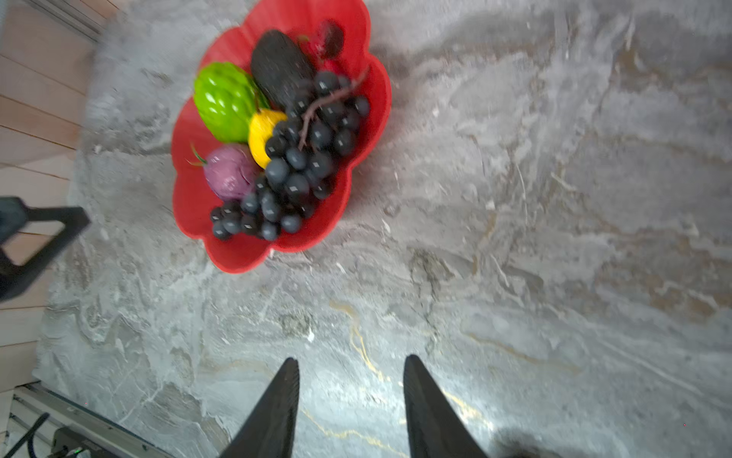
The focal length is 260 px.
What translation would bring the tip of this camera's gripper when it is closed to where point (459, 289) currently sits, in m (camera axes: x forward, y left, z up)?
(0.095, -0.083, 0.005)

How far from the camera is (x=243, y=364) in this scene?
0.868ft

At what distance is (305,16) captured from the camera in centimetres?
24.2

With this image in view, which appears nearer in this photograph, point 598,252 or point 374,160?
point 598,252

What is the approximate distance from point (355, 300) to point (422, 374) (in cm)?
14.5

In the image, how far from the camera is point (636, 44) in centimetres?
16.7

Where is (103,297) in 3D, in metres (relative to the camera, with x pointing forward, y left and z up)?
(0.403, 0.386, -0.108)

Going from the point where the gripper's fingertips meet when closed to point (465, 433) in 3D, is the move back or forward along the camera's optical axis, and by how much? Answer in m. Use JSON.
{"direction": "back", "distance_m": 0.034}

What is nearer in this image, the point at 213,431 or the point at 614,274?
the point at 614,274

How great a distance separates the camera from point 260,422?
0.213 feet

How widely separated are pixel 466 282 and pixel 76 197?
701 mm

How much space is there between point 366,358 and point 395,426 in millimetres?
48

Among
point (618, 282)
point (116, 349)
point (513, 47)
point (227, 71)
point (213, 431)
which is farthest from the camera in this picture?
point (116, 349)

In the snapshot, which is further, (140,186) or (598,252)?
(140,186)

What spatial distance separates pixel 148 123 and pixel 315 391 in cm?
46.3

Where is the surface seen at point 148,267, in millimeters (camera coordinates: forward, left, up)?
(362, 281, -58)

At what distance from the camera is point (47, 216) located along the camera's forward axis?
19.0cm

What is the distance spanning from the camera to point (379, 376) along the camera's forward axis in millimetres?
205

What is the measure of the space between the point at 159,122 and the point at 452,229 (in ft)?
1.52

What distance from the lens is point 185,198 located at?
27.6 centimetres

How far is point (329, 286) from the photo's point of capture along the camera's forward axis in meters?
0.23

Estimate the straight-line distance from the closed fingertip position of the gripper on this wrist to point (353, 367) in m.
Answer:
0.14

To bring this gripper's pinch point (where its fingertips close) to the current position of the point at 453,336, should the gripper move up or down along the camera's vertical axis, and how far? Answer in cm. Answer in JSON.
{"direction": "down", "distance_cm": 2.6}

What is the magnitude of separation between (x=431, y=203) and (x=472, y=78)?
0.333ft

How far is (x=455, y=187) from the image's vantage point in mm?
201

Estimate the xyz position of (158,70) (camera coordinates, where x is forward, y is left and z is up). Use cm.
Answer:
(43.5, 32.2, 24.4)

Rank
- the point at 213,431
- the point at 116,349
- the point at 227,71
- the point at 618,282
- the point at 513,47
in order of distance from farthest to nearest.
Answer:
the point at 116,349 → the point at 213,431 → the point at 227,71 → the point at 513,47 → the point at 618,282
